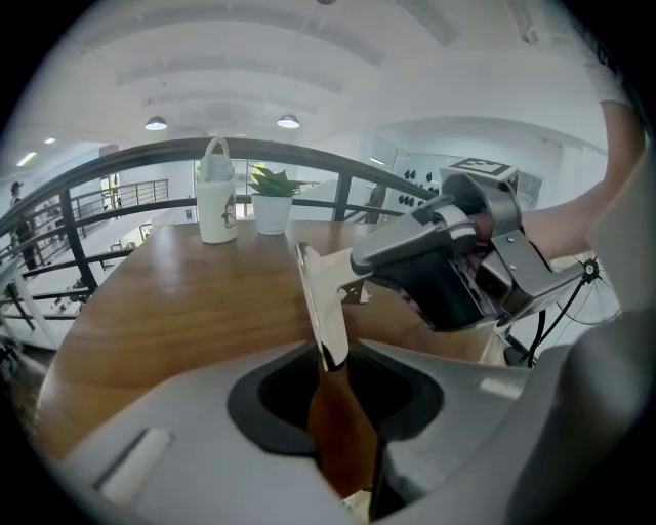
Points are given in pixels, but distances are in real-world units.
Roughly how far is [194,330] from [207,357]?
3.7 centimetres

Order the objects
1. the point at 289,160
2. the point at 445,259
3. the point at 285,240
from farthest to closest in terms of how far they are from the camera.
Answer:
the point at 289,160 → the point at 285,240 → the point at 445,259

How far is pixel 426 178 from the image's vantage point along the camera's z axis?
3.254 m

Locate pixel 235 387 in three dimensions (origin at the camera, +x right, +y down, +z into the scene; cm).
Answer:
(-3.6, 4.8, 4.5)

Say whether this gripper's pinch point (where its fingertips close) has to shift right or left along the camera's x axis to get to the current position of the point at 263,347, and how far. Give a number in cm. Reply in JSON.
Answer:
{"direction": "left", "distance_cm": 6.9}

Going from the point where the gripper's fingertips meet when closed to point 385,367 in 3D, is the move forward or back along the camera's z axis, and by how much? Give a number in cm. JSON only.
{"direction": "back", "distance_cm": 5.1}

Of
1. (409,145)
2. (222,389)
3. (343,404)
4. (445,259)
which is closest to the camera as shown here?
(222,389)

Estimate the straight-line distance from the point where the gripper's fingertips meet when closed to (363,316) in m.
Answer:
0.085

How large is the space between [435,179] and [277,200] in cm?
431.6

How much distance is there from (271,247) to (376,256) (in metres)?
0.248

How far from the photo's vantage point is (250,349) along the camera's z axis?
122mm

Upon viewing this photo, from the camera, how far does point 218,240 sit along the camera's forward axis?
0.284 m

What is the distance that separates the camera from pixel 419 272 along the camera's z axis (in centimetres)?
12.4

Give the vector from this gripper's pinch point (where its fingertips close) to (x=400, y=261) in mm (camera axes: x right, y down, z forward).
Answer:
(54, -55, 17)

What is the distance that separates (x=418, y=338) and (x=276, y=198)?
0.367 m

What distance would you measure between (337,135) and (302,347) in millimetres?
4514

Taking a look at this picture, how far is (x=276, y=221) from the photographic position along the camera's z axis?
36.1cm

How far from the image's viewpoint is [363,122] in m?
2.688

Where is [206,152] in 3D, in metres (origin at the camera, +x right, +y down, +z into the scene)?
(-0.224, -0.203, 0.201)

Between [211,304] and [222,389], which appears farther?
[211,304]

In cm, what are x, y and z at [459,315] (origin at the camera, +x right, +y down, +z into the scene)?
(10.9, 4.4, 10.3)

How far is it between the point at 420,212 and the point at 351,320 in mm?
137

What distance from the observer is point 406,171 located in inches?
144.14

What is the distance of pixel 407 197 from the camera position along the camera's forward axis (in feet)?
12.429

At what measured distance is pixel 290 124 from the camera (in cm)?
273.9

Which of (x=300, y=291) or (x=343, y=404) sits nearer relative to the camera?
(x=343, y=404)

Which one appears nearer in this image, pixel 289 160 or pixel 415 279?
pixel 415 279
